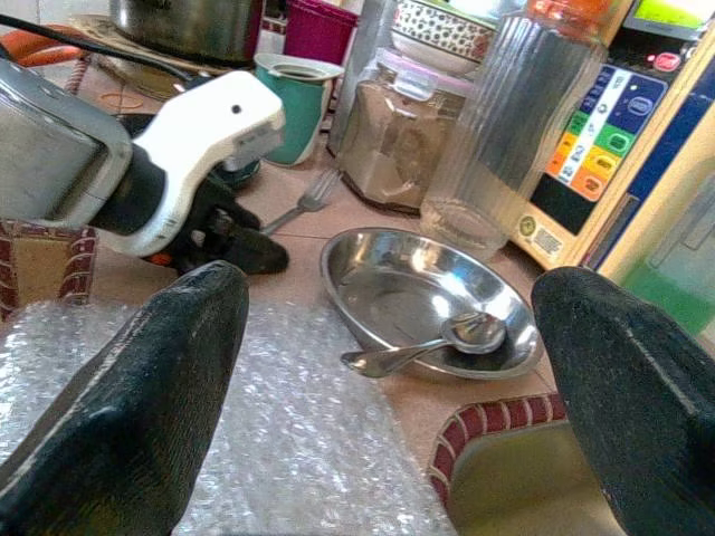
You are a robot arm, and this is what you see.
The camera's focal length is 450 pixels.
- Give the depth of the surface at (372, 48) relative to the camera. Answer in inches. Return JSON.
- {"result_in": 20}
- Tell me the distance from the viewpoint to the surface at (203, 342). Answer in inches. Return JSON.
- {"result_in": 3}
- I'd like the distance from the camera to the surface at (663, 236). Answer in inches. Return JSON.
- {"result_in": 13}
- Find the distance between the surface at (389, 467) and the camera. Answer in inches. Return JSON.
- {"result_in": 8}
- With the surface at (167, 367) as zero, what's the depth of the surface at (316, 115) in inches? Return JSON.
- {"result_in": 16}
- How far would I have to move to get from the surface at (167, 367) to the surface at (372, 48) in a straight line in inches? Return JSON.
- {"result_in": 20}
